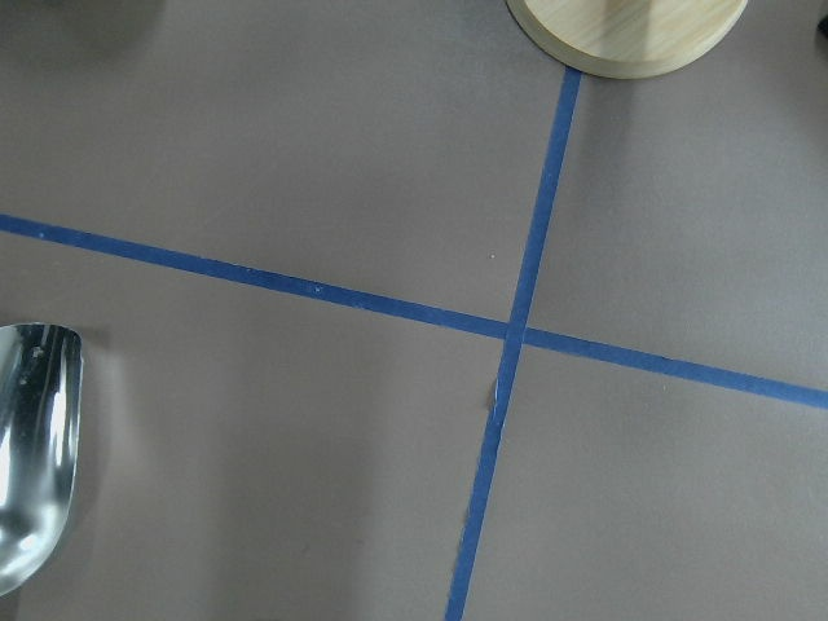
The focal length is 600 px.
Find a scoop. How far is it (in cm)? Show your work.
Pixel: (42, 362)
Edge pixels: (41, 324), (41, 566)
Size in the image = 566 - 324 = 242 px
True size ≈ 13.7 cm
Depth = focal length × true size / size in the image = 600 × 13.7 / 242 = 34.0 cm
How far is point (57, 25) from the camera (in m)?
0.359
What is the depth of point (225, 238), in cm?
35.6
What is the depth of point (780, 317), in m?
0.349
